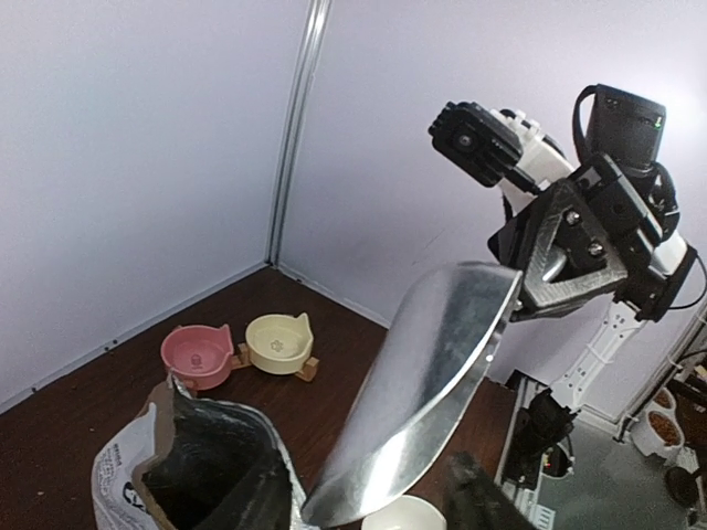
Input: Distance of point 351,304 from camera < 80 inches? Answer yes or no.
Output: yes
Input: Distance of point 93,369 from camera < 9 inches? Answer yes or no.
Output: no
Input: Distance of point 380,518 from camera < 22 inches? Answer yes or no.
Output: yes
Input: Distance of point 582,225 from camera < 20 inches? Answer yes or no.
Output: yes
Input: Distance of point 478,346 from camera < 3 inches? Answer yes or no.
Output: no
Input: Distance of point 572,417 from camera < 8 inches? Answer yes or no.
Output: no
